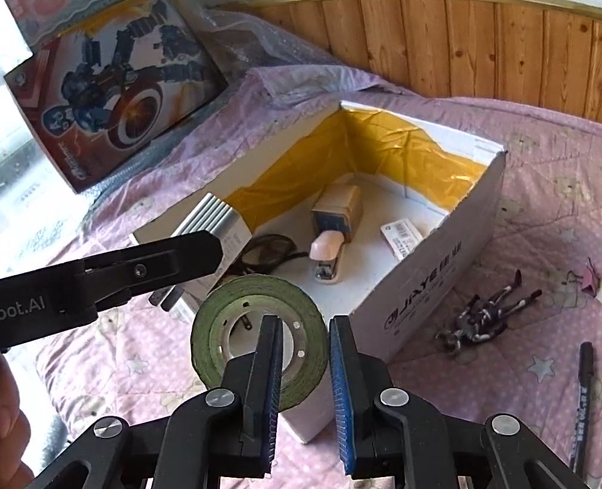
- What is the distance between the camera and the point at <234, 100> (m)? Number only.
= 0.761
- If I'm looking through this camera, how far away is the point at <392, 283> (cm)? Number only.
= 23.7
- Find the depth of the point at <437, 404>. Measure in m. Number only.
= 0.274
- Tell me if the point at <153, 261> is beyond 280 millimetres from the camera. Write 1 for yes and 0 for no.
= 0
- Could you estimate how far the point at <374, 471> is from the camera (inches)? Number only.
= 2.7
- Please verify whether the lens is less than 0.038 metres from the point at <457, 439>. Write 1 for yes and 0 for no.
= 0
